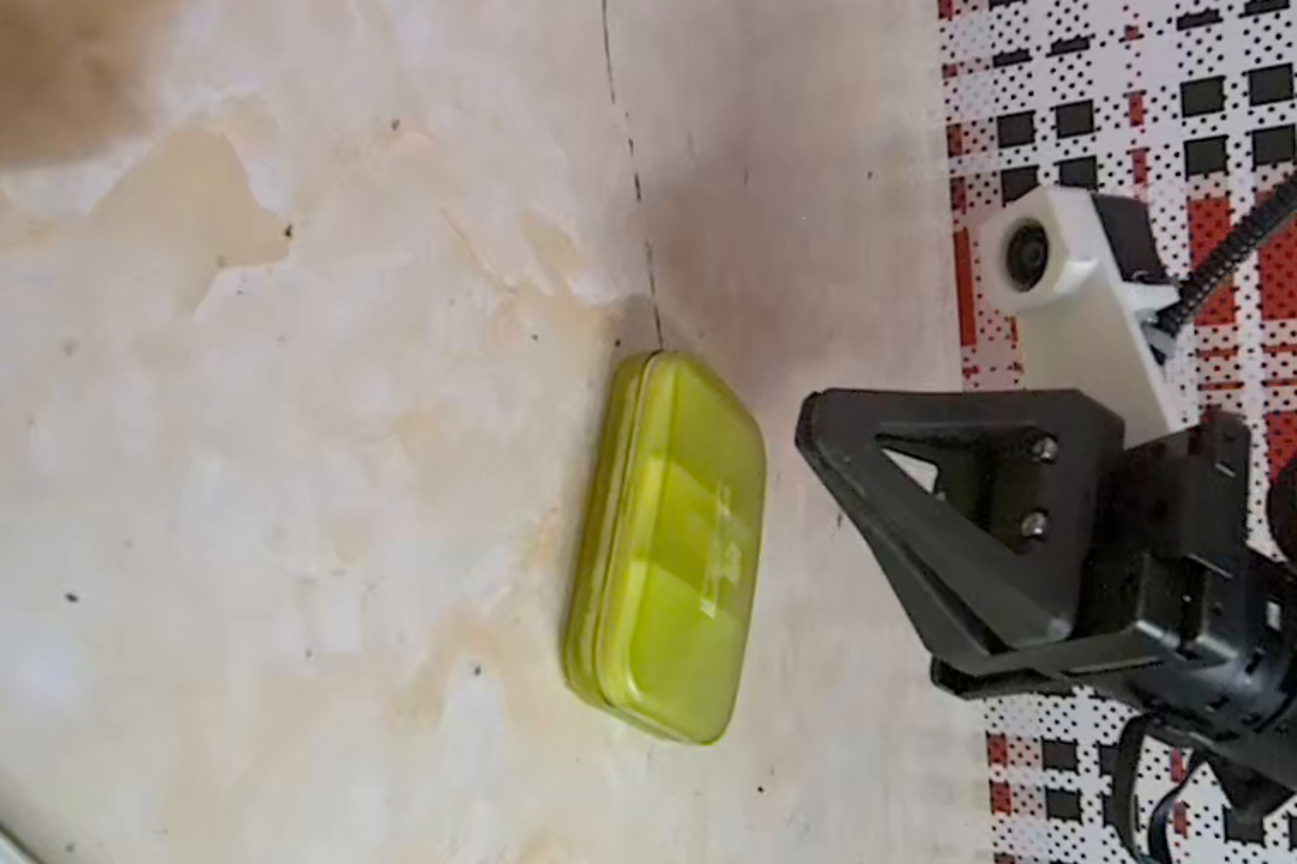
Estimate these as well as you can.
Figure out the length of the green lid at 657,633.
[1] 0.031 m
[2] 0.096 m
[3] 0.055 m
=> [2] 0.096 m
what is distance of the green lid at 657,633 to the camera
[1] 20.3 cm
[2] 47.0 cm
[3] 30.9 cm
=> [3] 30.9 cm
